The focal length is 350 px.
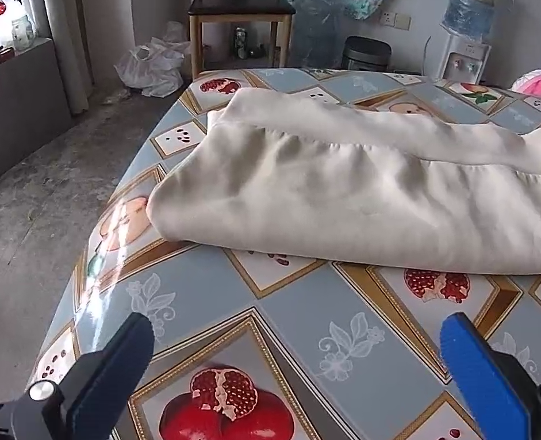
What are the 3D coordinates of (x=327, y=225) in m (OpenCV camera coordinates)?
(0.045, 0.004, 0.275)

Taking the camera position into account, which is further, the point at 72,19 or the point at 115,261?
the point at 72,19

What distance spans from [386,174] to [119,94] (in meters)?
1.495

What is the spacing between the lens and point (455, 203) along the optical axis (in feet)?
0.978

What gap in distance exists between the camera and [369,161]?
1.103 feet

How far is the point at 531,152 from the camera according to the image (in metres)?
0.381

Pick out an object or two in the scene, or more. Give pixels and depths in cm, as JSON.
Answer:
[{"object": "wooden chair", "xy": [241, 0], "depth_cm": 123.5}, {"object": "cream garment", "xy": [379, 190], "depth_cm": 31.4}, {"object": "fruit-patterned table cover", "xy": [293, 351], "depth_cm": 23.4}, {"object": "dispenser", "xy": [465, 12], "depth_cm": 134.5}, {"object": "grey cabinet", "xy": [0, 115], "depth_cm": 96.0}]

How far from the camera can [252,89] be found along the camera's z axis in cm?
42.6

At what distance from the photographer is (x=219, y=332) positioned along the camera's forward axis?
243mm

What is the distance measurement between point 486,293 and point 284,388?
0.194 metres

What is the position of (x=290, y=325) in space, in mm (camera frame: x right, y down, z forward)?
(14, 77, 248)

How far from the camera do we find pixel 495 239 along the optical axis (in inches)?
10.52

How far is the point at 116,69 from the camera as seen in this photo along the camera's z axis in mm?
1389

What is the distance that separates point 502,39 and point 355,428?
7.211ft

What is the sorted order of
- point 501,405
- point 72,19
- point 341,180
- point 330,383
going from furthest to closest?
point 72,19 > point 341,180 > point 330,383 > point 501,405

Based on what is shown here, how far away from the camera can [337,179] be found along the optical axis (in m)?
0.323

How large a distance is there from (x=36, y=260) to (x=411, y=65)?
79.70 inches

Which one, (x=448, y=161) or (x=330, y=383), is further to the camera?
(x=448, y=161)
